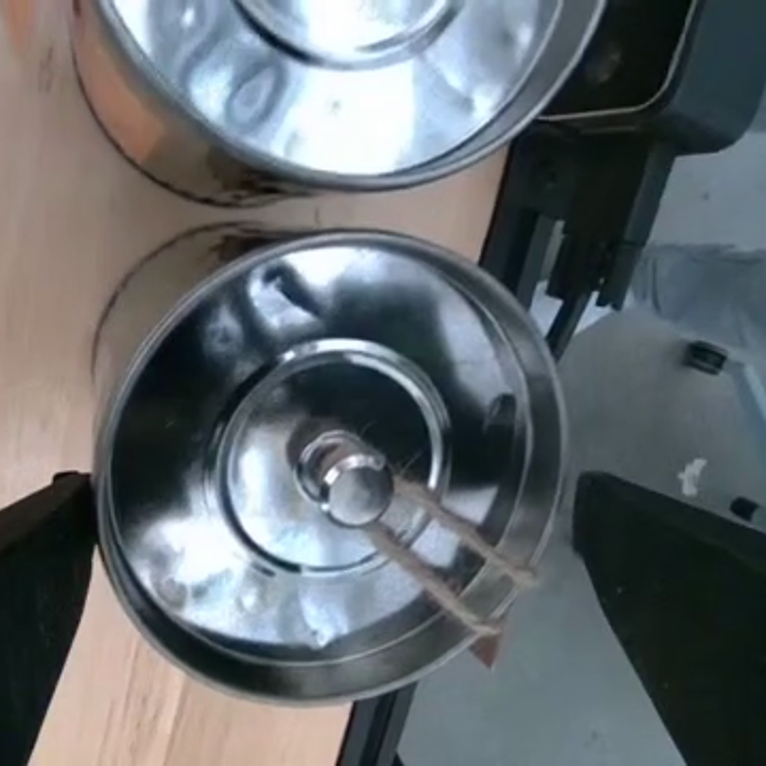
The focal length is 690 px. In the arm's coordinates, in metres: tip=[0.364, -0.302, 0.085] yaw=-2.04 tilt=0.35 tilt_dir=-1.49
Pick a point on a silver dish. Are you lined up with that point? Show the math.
Silver dish: pixel (320, 469)
Going straight down, the gripper lands at: (345, 509)
Gap right in the picture ≈ -0.005 m
Gap up in the picture ≈ 0.008 m
Picture right, in the arm's axes = (cos(yaw), sin(yaw)) = (cos(-2.04), sin(-2.04)) = (-0.452, -0.892)
Picture up, in the arm's axes = (-sin(yaw), cos(yaw)) = (0.892, -0.452)
Move = gap right * picture right + gap up * picture up = -0.005 * (-0.452, -0.892) + 0.008 * (0.892, -0.452) = (0.009, 0.001) m
Goal = tip + move = (0.364, -0.302) + (0.009, 0.001) = (0.373, -0.301) m
Length of the move = sqrt(0.009^2 + 0.001^2) = 0.009 m
Lined up (within 0.02 m)? 0.009 < 0.02, so yes
